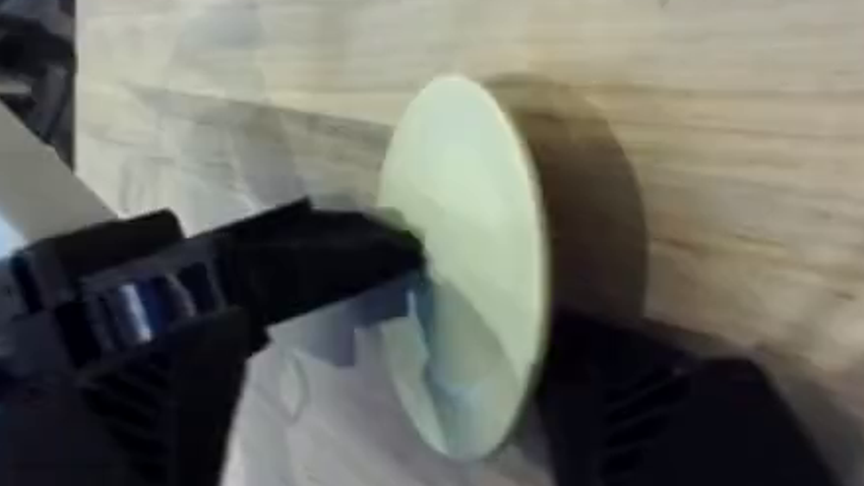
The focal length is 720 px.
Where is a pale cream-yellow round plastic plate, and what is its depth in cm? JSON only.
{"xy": [459, 187], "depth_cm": 21.5}
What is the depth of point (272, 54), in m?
0.336
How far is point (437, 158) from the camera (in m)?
0.227
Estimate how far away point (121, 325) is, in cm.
22.5
